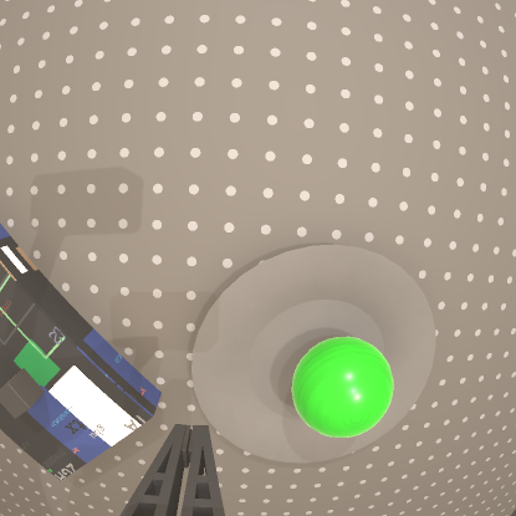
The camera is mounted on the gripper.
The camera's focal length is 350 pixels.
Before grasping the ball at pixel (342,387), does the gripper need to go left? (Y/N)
N
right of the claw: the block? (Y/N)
N
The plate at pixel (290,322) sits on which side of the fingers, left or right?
right
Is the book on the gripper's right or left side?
left
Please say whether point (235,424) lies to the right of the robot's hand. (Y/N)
Y
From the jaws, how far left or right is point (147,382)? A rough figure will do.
left 5 cm
